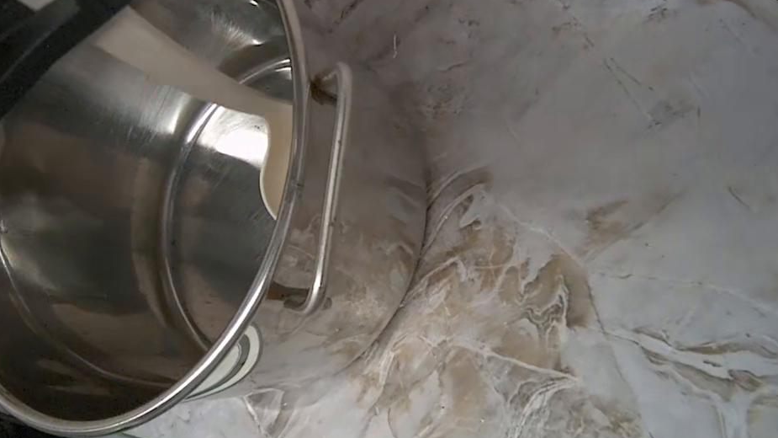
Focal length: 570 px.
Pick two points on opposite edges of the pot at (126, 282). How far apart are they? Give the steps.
Actual size ≈ 22.0 cm
Edges: (46, 430), (300, 27)
Size in the image = √((300 - 46)² + (430 - 27)²) = 476 px
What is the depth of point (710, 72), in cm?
33.3
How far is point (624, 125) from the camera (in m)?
0.349
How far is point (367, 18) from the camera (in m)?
0.430
